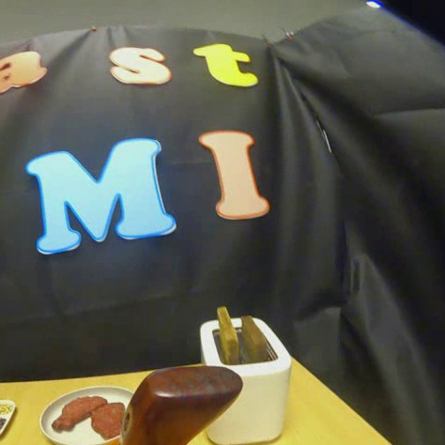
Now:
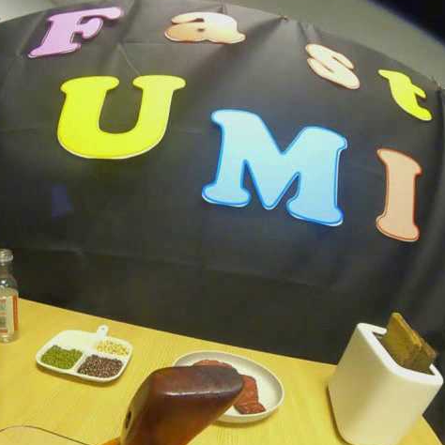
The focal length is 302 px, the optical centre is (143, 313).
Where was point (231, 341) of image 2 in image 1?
[111, 370]
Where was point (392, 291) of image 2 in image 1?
[266, 267]
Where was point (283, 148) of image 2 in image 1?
[97, 176]
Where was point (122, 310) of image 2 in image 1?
[10, 371]
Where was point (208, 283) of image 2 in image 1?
[72, 325]
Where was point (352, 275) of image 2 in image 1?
[211, 271]
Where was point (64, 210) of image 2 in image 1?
out of view
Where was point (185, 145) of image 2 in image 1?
[13, 205]
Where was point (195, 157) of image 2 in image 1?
[24, 213]
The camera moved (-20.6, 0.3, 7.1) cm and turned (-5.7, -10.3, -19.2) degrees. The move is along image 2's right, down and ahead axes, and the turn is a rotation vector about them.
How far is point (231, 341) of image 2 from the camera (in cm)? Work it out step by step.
In image 1: (111, 370)
Lens distortion: too large to triangulate
Estimated depth: about 80.9 cm
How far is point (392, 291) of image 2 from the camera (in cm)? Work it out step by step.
In image 1: (266, 267)
Lens distortion: too large to triangulate
Estimated depth: about 68.6 cm
